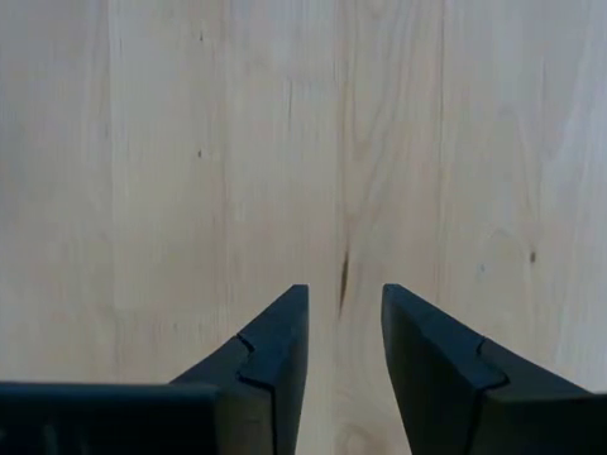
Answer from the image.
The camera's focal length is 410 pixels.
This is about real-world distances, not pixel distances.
As the crow flies, the spot at (320, 293) to the spot at (288, 372) is 0.104 m.
For the spot at (288, 372) versus the spot at (106, 290), the deeper object is the spot at (106, 290).
Measured from the camera, the spot at (285, 169) sits behind the spot at (276, 432) by 0.110 m.
The camera is separated from the spot at (320, 293) by 0.178 m.
The 3D distance between the spot at (167, 147) and the spot at (276, 432) comes to 0.134 m.
